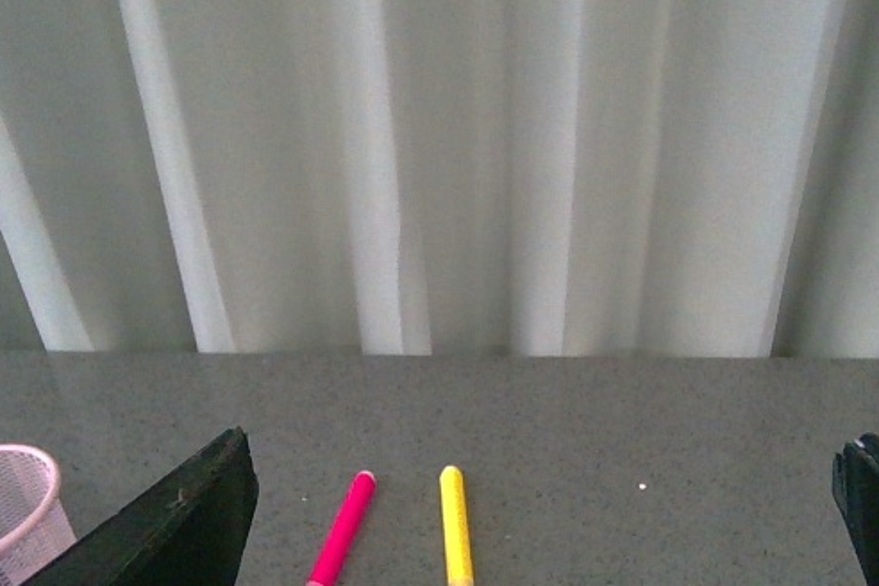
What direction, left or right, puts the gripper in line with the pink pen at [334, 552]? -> left
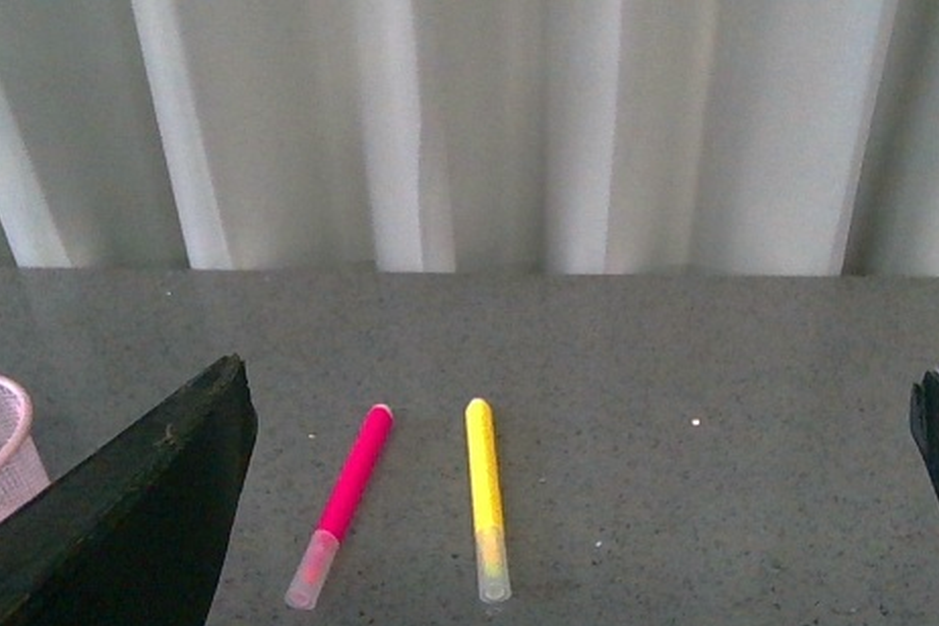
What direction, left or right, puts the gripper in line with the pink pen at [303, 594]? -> left
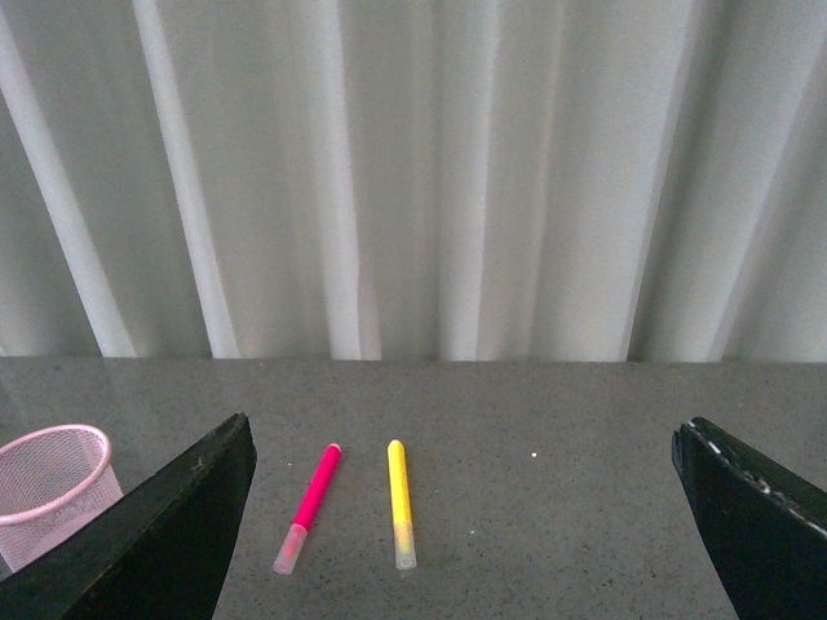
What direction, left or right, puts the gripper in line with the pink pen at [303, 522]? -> left
